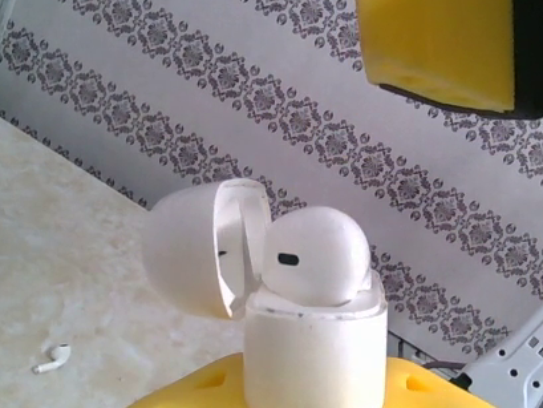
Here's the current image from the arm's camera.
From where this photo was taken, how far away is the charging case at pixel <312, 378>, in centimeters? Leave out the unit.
6.7
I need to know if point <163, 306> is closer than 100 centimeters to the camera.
Yes
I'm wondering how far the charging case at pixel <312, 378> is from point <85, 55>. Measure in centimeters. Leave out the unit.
81.0
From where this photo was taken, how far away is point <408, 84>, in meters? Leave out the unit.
0.124
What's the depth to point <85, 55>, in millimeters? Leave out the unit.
788
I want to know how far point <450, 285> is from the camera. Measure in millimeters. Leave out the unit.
740
